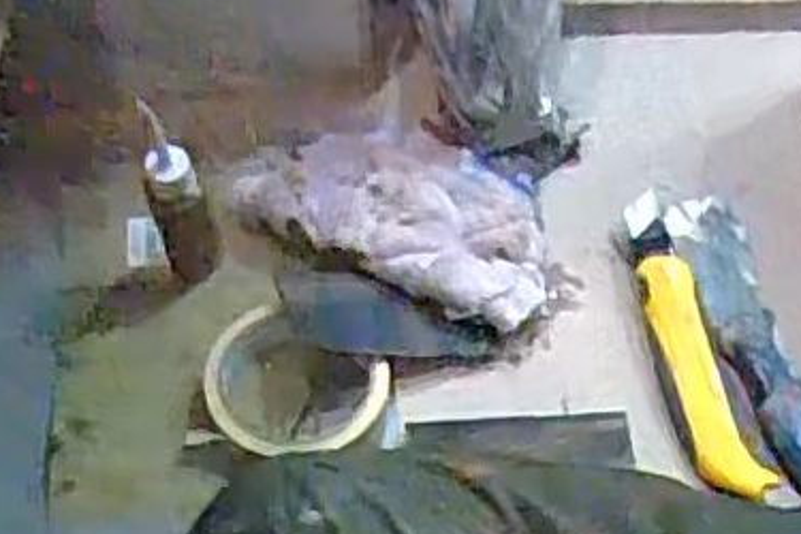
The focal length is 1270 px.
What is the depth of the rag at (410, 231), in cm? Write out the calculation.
Edge pixels: (243, 163), (550, 303)
Actual span ≈ 19.0 cm
Apparent span = sqrt((550 - 243)^2 + (303 - 163)^2) = 337 px
Distance from the camera = focal length * actual span / apparent span = 1270 * 19.0 / 337 = 71.6 cm
